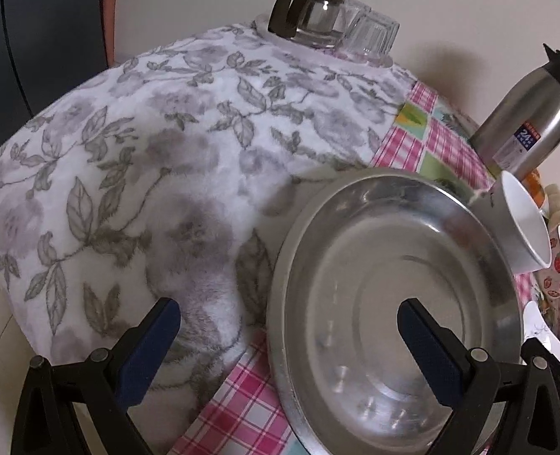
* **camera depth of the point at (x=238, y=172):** 192 millimeters.
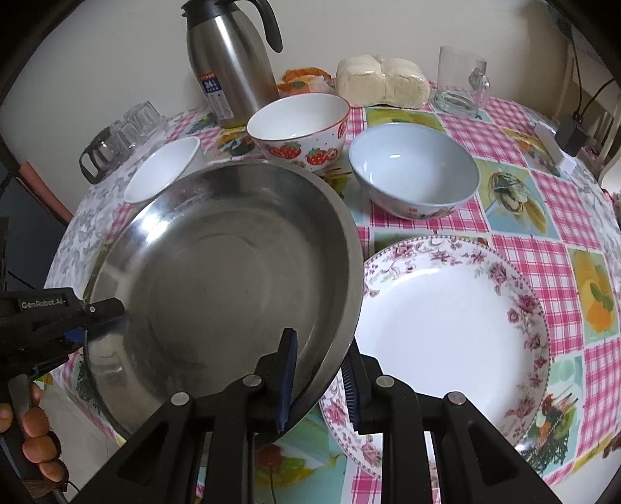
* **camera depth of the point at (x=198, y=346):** 144 millimeters.
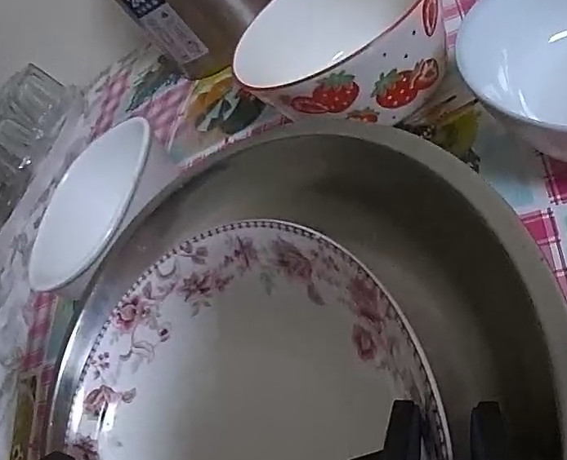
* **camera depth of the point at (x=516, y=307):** 107 millimeters.
